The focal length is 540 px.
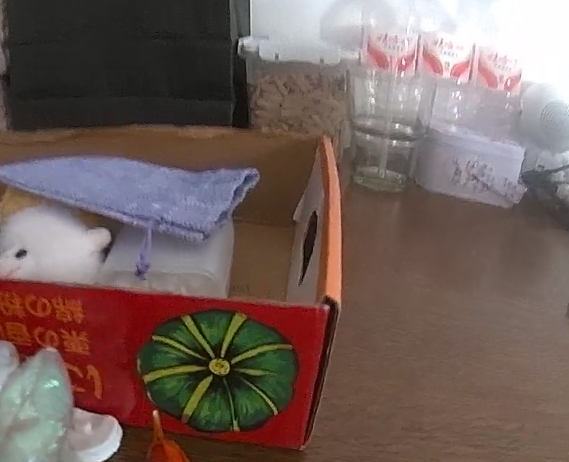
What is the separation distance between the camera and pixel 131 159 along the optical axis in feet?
1.28

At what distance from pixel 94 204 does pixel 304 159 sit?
16.4 cm

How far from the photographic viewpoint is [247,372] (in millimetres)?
190

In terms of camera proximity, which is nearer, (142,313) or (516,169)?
(142,313)

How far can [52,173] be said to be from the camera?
30.2cm

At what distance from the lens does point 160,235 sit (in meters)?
0.28

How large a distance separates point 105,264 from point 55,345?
75mm

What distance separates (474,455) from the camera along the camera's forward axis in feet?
0.71

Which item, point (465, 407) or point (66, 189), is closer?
point (465, 407)

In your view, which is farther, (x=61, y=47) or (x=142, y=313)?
(x=61, y=47)

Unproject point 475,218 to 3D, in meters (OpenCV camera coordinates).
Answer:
(0.175, -0.017, 0.477)

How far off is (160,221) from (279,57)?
301mm

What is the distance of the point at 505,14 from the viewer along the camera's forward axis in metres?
0.56

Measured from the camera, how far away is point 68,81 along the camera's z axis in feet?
1.79

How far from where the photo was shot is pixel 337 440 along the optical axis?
0.712 ft

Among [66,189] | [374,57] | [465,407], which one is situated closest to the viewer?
[465,407]

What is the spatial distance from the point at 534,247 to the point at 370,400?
0.27 metres

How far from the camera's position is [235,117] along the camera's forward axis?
22.22 inches

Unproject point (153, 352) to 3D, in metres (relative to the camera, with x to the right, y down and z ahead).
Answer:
(-0.047, 0.044, 0.188)

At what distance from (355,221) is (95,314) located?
28.7 centimetres

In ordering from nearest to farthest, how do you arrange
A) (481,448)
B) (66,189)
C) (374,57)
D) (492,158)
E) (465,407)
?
1. (481,448)
2. (465,407)
3. (66,189)
4. (492,158)
5. (374,57)

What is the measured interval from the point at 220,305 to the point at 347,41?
0.49m

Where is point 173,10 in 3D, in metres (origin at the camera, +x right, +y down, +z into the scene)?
(-0.099, -0.226, 0.507)
